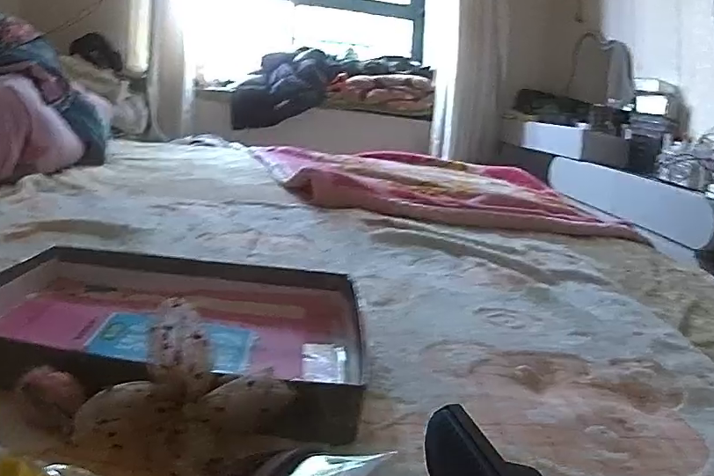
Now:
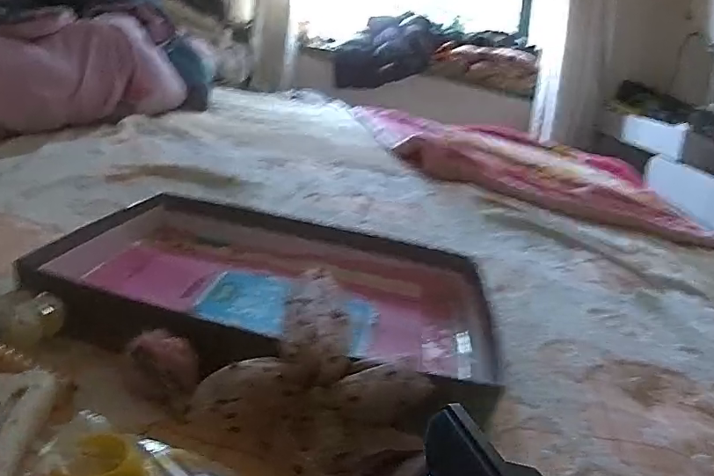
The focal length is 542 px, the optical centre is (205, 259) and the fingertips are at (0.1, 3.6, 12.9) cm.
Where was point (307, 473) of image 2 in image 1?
out of view
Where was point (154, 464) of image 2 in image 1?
out of view
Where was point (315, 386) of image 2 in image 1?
[186, 403]
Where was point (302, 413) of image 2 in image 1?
[175, 427]
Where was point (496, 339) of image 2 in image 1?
[368, 346]
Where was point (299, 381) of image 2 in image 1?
[170, 398]
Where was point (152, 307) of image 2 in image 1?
[45, 348]
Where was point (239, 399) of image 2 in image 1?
[118, 419]
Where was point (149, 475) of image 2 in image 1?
out of view
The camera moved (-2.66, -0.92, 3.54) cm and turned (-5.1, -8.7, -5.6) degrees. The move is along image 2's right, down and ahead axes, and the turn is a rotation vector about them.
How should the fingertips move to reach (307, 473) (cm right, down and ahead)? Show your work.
Same point in image 1: out of view, so can't triangulate
Depth ≈ 21.7 cm
Right of the camera ≈ 4.4 cm
Down from the camera ≈ 9.2 cm
From the fingertips = (right, down, depth) − fingertips = (4.4, 9.2, 21.7) − (0.1, 3.6, 12.9) = (4.3, 5.6, 8.8) cm
Between the fingers? no
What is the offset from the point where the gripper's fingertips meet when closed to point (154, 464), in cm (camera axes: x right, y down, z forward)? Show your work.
Same point in image 1: out of view, so can't triangulate
Depth ≈ 21.2 cm
Right of the camera ≈ -2.1 cm
Down from the camera ≈ 8.5 cm
From the fingertips = (right, down, depth) − fingertips = (-2.1, 8.5, 21.2) − (0.1, 3.6, 12.9) = (-2.2, 4.9, 8.3) cm
Between the fingers? no
